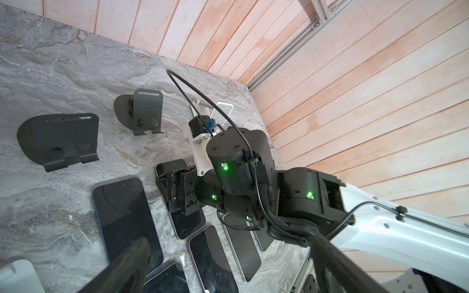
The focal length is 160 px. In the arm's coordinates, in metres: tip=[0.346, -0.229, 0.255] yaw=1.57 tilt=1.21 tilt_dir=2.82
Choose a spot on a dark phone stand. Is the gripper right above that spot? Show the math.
Dark phone stand: pixel (57, 138)
Spot straight below the gripper: (122, 267)
Offset right in the image ~ -0.125 m
Offset up in the image ~ 0.114 m
Image right, in the arm's axes = (cos(yaw), sin(yaw)) = (cos(1.57), sin(1.57)) = (0.001, 1.000)
Image up, in the arm's axes = (-sin(yaw), cos(yaw)) = (-1.000, 0.001)
Move = offset right * image right + offset up * image up = -0.125 * (0.001, 1.000) + 0.114 * (-1.000, 0.001) = (-0.114, -0.125) m
Target = tip + move = (0.346, -0.229) + (-0.114, -0.125) = (0.232, -0.354) m
Distance to move = sqrt((-0.114)**2 + (-0.125)**2) = 0.169 m
Lined up (within 0.02 m)? 0.169 >= 0.02, so no
